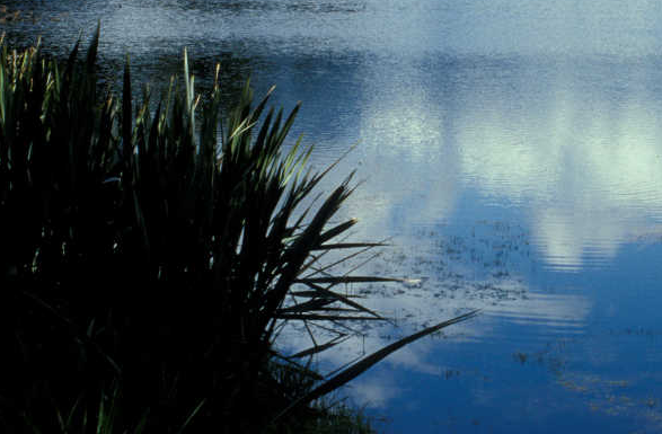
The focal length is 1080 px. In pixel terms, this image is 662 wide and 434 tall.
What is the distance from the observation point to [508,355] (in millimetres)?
9885

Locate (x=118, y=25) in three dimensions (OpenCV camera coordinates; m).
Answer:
(-7.34, -6.75, 39.01)

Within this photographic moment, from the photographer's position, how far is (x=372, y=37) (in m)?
37.4

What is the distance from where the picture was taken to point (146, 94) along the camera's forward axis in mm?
5936

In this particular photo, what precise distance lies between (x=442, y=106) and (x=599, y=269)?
1159 centimetres

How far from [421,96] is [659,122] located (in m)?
5.71

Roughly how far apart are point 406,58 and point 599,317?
21.8 meters

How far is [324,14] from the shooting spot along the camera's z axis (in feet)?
154

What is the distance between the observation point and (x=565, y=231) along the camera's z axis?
13888mm

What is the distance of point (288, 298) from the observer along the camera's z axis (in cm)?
1150

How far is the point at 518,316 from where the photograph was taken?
10930mm

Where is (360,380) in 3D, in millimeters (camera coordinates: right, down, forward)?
(271, 1414, 9646)

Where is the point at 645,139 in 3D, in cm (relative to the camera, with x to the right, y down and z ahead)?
(598, -146, 2005)

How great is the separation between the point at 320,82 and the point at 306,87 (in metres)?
0.91

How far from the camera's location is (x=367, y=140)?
19851mm

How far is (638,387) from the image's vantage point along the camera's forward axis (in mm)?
9074

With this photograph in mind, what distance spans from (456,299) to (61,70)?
18.7 feet

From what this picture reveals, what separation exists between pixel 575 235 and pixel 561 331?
3516 millimetres
